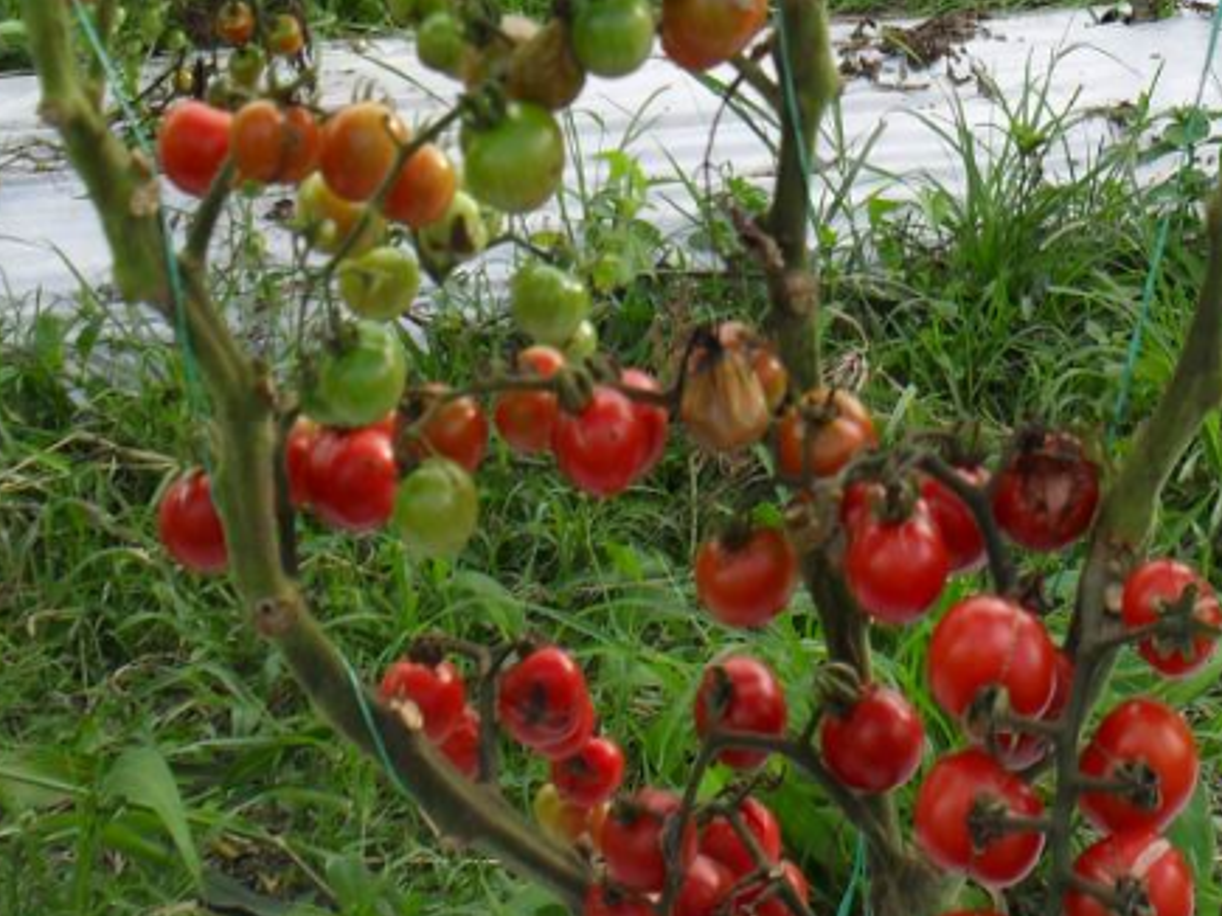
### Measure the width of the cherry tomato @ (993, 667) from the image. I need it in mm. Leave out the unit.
33

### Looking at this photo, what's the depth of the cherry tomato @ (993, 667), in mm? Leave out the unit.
651

